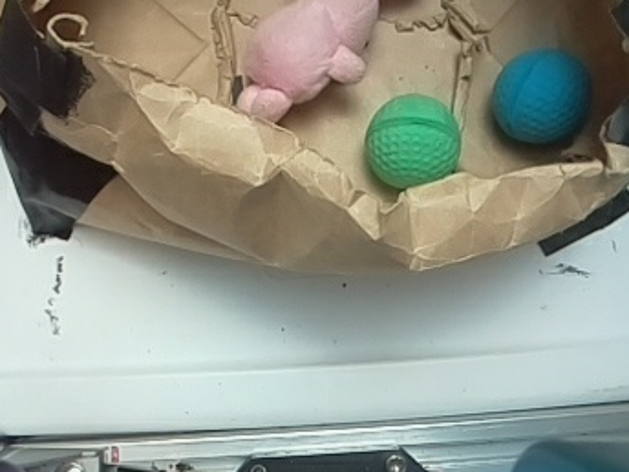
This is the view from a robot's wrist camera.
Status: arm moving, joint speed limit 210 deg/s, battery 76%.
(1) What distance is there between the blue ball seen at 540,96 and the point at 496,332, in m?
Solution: 0.106
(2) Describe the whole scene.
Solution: A crumpled brown paper container, held down with black tape, sits on a white surface. Inside it are a pink plush toy, a green textured ball and a blue textured ball. A metal rail and some dark hardware run along the bottom edge of the view.
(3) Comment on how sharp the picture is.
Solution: The picture is somewhat soft and low in resolution, but the main objects are still easy to make out.
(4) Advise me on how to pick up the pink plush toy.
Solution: Grip it gently around the middle of its soft body and lift it straight up so it clears the crumpled paper rim.
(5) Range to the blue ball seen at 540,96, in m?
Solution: 0.265
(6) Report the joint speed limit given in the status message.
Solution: 210 deg/s
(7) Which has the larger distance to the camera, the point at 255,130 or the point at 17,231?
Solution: point at 17,231
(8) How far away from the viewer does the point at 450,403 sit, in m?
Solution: 0.279
